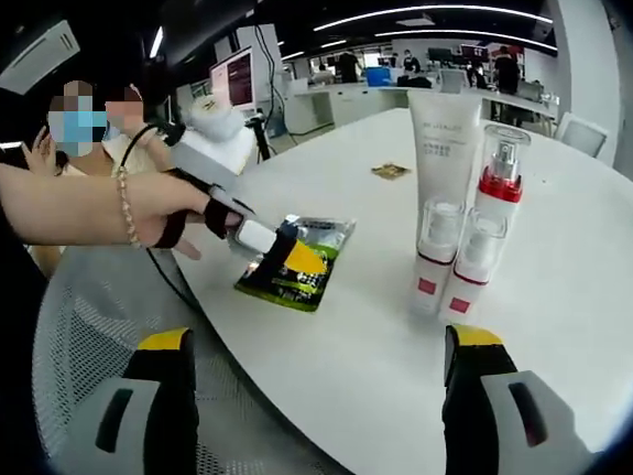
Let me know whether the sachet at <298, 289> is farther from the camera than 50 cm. no
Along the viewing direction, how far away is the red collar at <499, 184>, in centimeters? 13.0 cm, roughly.
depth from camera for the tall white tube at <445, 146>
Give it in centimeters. About 15.5 cm from the camera.
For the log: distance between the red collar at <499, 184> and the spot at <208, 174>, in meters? roughly 0.234 m
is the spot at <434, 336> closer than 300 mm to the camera yes
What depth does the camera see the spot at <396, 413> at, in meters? It's about 0.139 m away.
